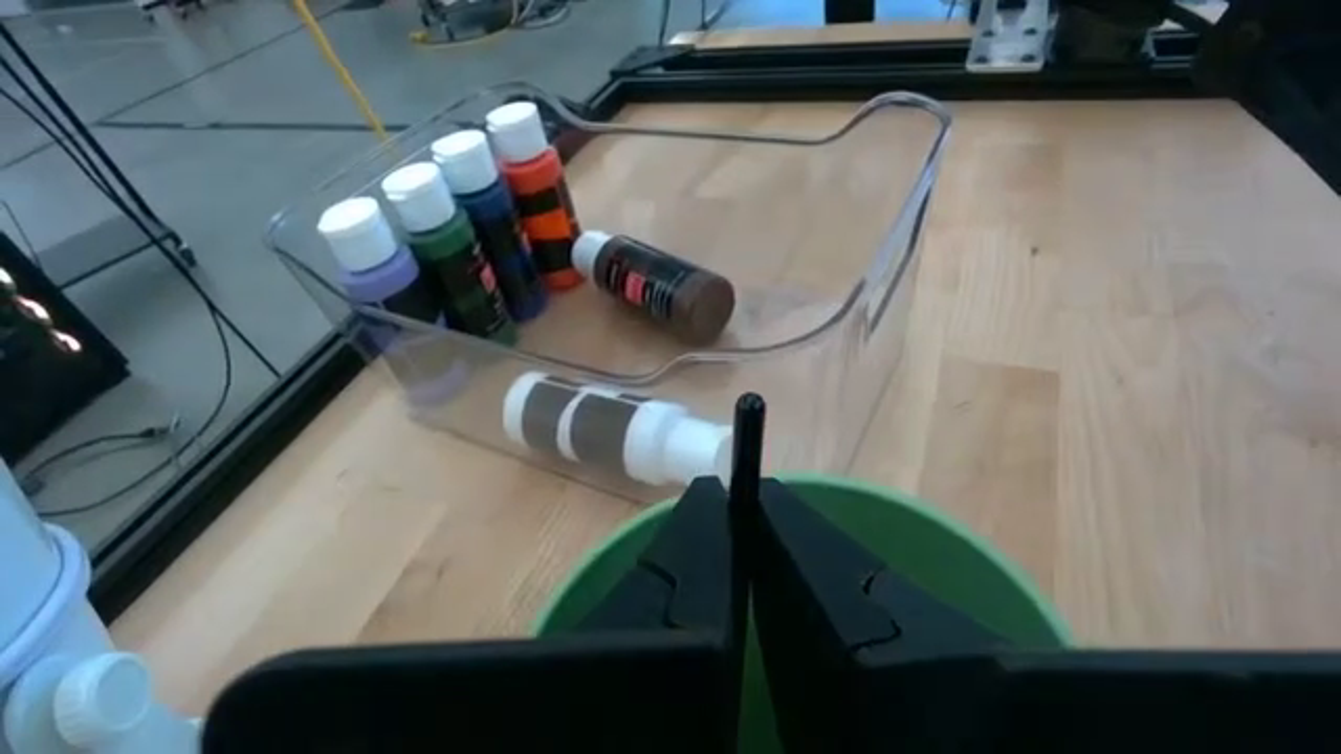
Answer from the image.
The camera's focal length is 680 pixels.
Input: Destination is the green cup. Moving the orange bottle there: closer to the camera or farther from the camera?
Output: Closer.
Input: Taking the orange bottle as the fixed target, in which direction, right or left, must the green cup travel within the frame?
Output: Left.
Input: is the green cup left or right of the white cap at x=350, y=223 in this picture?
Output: Right.
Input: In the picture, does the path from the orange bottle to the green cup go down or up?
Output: Down.
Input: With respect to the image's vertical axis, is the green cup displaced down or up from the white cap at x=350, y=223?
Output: Down.
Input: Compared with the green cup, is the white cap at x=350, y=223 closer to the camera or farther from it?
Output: Farther.
